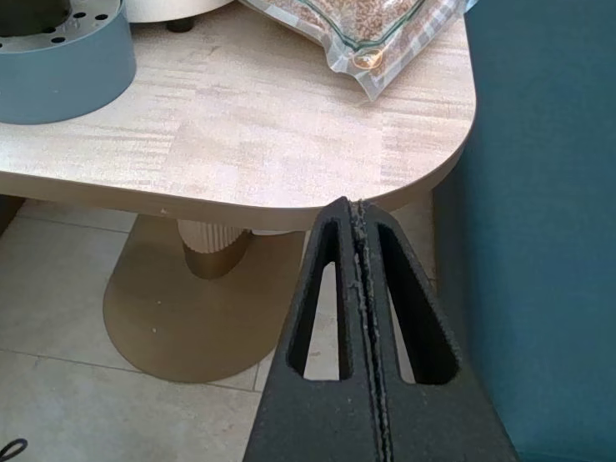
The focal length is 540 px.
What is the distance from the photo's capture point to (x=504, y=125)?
86.7 cm

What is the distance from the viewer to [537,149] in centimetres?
82.9

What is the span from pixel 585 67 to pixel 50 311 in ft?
3.621

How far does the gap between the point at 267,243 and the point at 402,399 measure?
3.530 ft

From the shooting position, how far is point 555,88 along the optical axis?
0.940 meters

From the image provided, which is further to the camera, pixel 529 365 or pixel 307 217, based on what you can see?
pixel 529 365

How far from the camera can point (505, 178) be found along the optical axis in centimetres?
78.3

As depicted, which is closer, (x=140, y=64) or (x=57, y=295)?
(x=140, y=64)

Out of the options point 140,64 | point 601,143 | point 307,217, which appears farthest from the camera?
point 601,143

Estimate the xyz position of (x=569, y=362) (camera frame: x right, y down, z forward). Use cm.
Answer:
(28.6, 14.5, 58.3)

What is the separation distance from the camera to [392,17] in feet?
1.208

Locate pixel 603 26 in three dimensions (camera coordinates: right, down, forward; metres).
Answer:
(0.595, -0.413, 1.089)

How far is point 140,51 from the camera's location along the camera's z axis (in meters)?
0.393

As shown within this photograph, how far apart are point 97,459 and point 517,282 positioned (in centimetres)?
69.5

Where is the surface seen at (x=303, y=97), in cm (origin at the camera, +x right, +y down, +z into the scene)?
(-0.3, -8.8, 35.9)

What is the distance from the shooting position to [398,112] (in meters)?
0.352

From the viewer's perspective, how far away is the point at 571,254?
0.691 meters

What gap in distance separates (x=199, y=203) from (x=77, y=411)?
74.8 centimetres

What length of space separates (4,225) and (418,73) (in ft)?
3.410

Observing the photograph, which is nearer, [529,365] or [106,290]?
[529,365]

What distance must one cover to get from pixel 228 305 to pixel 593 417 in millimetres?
668

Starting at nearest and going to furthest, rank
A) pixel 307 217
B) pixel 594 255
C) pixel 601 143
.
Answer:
1. pixel 307 217
2. pixel 594 255
3. pixel 601 143

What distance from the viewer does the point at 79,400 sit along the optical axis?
2.973ft
